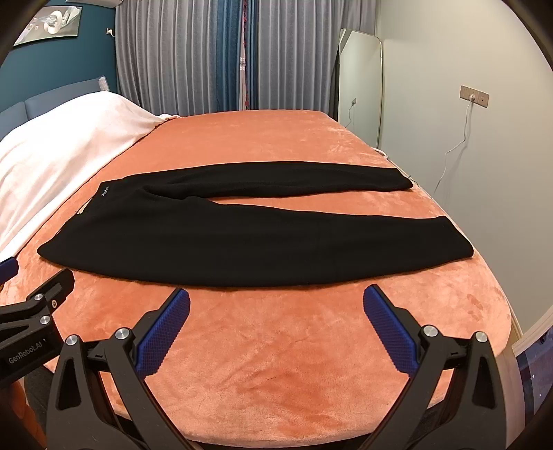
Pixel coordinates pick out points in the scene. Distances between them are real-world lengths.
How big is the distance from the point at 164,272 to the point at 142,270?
0.123 feet

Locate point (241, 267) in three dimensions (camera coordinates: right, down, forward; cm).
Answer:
(-4.4, 5.6, 26.7)

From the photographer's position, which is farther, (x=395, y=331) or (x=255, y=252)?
(x=255, y=252)

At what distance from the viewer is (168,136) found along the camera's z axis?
0.930 m

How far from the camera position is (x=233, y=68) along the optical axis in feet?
5.201

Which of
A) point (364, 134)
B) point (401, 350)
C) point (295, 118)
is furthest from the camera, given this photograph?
point (364, 134)

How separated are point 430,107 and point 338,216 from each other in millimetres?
1535

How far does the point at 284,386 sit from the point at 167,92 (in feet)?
7.821

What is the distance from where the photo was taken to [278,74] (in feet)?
5.371

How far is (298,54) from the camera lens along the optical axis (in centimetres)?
151.6

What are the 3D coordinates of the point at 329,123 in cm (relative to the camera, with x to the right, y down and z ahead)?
(30.1, -56.1, 107.1)

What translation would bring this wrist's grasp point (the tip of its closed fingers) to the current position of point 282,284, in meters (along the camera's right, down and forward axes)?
(0.007, 0.036, 0.120)

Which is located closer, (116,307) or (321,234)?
(116,307)

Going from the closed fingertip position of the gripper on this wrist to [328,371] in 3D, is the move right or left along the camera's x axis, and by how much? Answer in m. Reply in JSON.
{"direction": "right", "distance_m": 0.049}

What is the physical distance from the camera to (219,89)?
1707 mm

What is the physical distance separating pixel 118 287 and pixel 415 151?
6.292 ft

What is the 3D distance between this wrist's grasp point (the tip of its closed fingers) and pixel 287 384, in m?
0.112

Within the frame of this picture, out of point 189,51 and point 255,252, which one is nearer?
point 255,252

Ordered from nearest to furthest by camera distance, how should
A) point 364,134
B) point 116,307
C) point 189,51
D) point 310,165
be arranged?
point 116,307, point 310,165, point 189,51, point 364,134

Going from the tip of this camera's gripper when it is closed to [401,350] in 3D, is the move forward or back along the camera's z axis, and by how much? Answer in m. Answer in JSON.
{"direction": "back", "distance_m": 0.066}

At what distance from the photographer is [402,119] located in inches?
58.46

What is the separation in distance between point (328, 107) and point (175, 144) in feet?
5.329

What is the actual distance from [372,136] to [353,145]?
171.8 cm

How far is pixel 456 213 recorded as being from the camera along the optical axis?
1020 millimetres

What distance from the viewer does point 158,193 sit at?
0.394 meters

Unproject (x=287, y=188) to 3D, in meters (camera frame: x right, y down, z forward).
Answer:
(0.023, -0.072, 0.431)

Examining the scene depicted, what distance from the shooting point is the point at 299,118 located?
1164 millimetres
